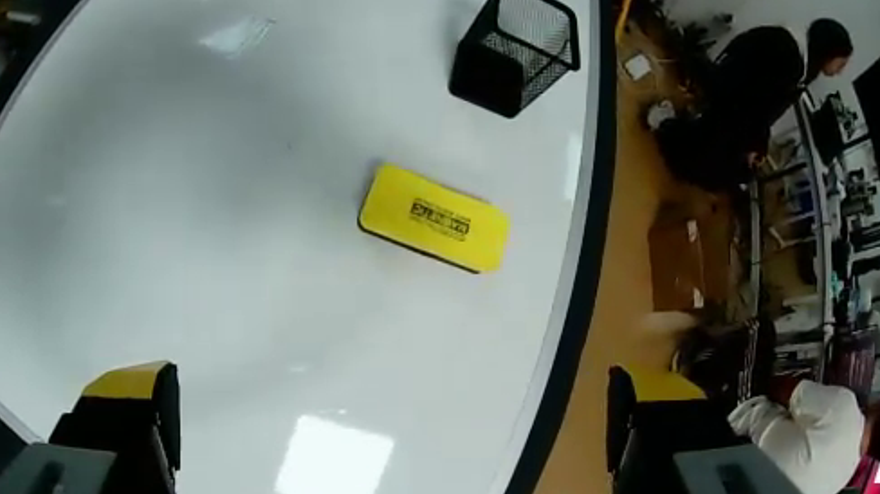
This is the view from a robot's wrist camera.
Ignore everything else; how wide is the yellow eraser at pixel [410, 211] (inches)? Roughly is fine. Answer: approximately 2 inches
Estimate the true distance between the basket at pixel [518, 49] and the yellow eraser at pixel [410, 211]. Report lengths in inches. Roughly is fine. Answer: approximately 6 inches
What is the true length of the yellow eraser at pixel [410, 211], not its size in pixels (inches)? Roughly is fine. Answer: approximately 4 inches
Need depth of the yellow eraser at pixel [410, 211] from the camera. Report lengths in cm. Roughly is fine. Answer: approximately 27 centimetres
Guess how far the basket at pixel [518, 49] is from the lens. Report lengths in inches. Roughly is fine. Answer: approximately 10 inches
